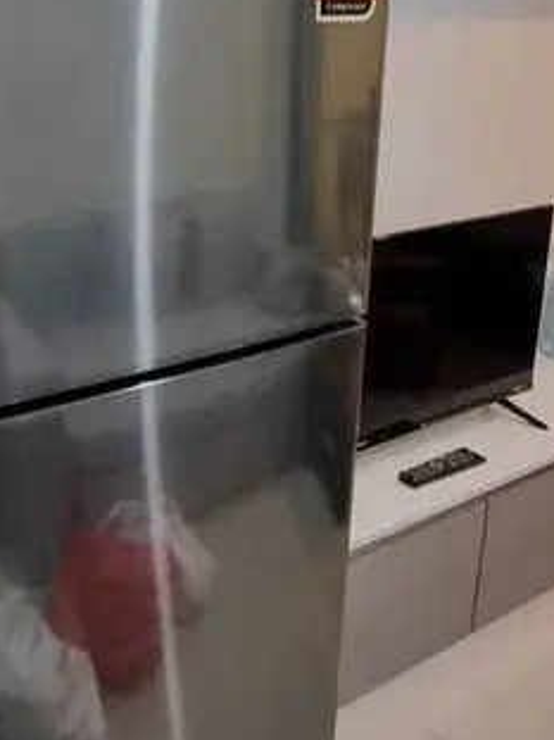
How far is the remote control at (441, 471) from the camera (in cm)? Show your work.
Edge pixels: (399, 483), (480, 453)
Actual size across the line of sight ≈ 19.3 cm
Size in pixels = √((480 − 399)² + (483 − 453)²) = 86 px
Focal length ≈ 960 px
Depth = focal length × actual size ÷ size in pixels = 960 × 19.3 ÷ 86 = 215.4 cm
